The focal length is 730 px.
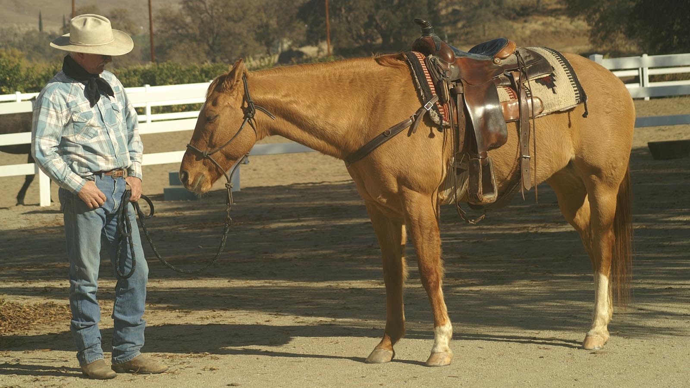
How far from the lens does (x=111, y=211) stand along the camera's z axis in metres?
4.33

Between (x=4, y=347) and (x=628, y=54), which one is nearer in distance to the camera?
(x=4, y=347)

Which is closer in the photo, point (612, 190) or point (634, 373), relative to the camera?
point (634, 373)

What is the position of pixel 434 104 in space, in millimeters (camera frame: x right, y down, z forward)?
(542, -545, 4469)

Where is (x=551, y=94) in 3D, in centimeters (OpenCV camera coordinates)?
(137, -66, 488)

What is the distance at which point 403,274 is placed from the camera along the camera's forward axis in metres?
4.91

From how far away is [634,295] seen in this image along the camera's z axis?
19.5 feet

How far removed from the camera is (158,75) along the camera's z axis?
35812 mm

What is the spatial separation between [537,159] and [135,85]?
110 feet

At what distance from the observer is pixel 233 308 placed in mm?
6285

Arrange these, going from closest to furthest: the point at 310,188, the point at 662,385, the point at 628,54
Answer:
the point at 662,385
the point at 310,188
the point at 628,54

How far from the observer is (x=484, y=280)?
6.86 meters

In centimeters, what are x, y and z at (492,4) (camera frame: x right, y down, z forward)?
(1370, -1763, 6831)

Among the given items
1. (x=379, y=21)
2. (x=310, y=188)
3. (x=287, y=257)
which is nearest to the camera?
(x=287, y=257)

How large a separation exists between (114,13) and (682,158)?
2974 inches

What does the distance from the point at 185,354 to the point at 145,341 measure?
495mm

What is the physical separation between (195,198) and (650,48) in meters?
20.9

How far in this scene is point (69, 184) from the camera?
4.09 m

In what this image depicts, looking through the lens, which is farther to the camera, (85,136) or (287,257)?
(287,257)

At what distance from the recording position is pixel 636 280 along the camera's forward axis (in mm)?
6465

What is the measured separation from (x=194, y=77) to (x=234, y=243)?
89.7 ft

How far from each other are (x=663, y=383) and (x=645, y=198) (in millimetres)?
6741

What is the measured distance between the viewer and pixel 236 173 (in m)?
13.0
